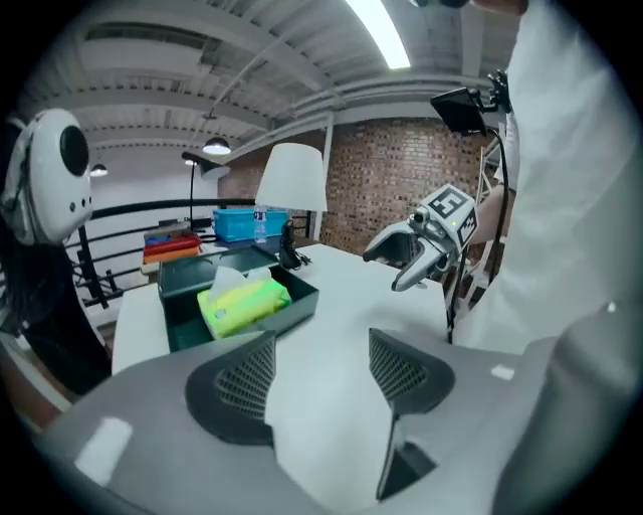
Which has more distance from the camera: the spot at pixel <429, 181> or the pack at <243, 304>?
The spot at pixel <429, 181>.
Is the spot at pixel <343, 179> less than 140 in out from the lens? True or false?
True.
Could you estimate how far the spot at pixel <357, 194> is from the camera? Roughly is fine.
225 cm.
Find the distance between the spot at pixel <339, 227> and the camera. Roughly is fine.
254 cm.
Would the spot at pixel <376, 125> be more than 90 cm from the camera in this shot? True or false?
True.
